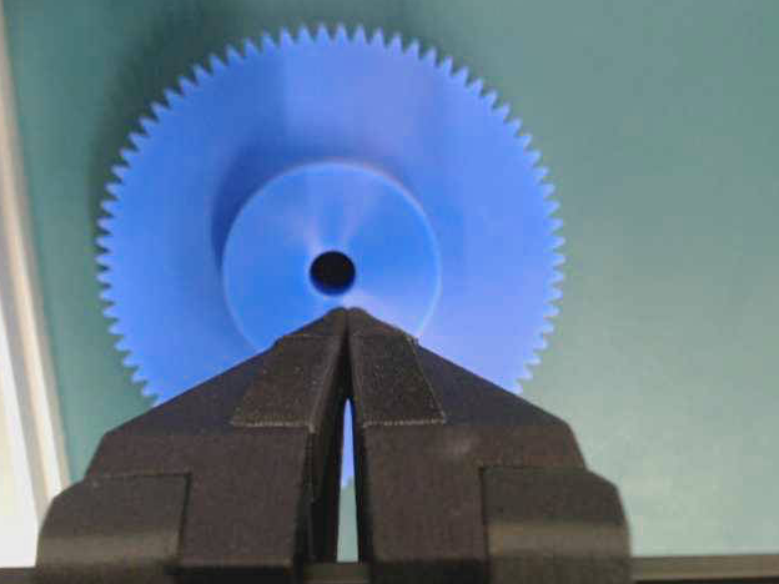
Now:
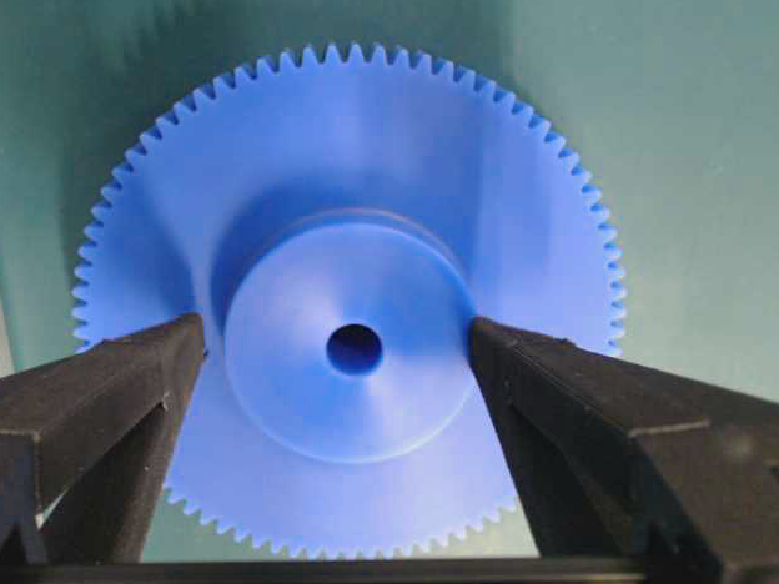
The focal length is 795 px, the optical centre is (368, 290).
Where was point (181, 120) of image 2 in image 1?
[185, 92]
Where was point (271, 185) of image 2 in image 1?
[258, 136]
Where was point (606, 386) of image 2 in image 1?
on the gripper
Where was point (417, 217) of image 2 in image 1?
[376, 160]
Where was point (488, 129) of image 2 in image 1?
[429, 87]
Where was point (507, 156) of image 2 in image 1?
[445, 109]
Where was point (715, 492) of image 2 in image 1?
on the gripper
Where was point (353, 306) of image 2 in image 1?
[325, 228]
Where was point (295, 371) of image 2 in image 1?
[279, 286]
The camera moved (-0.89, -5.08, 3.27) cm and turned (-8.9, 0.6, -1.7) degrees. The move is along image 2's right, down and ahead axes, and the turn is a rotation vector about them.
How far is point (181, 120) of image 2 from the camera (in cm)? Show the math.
Same point in image 1: (185, 92)
Lens distortion: small
With the camera's turn undone = (185, 92) rotated by (8.9, -0.6, 1.7) degrees = (174, -52)
Shift in y = -52 - 120 = -172 px
Pixels from centre = -52 - 290 = -342 px
Depth = (focal length · move down - pixels from centre · move ahead) / shift = (795 · (-5.08) - (-342) · 3.27) / (-172) = (-4038.6 - (-1118.34)) / (-172) = -2920.26 / (-172) = 17.0 cm
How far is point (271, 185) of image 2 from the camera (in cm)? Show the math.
Same point in image 1: (258, 136)
Lens distortion: small
With the camera's turn undone = (258, 136) rotated by (8.9, -0.6, 1.7) degrees = (251, -1)
Shift in y = -1 - 185 = -186 px
Pixels from centre = -1 - 290 = -291 px
Depth = (focal length · move down - pixels from centre · move ahead) / shift = (795 · (-5.08) - (-291) · 3.27) / (-186) = (-4038.6 - (-951.57)) / (-186) = -3087.03 / (-186) = 16.6 cm
